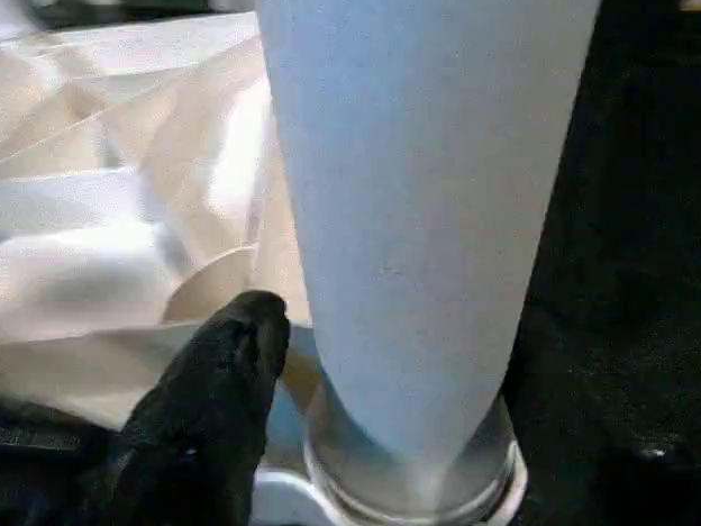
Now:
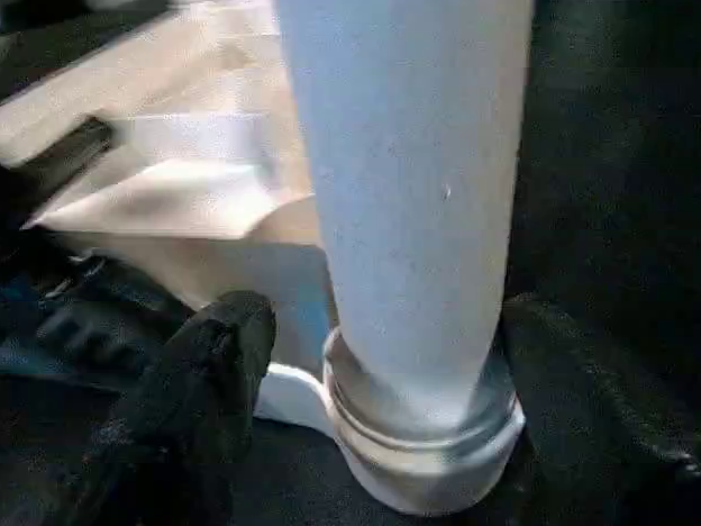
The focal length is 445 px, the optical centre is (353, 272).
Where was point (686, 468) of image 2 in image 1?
on the gripper
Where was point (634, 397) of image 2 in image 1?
on the gripper
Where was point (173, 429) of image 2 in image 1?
on the gripper
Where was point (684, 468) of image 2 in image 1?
on the gripper
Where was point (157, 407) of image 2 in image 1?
on the gripper
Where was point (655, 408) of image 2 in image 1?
on the gripper
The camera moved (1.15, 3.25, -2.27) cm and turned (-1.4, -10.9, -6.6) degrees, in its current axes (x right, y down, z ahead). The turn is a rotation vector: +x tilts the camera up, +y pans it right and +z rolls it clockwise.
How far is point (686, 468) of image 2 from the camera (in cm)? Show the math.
In image 1: it moves with the camera, so can't triangulate
Estimated depth ≈ 5.3 cm
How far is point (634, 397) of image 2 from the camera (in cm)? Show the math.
In image 1: it moves with the camera, so can't triangulate
Estimated depth ≈ 6.2 cm
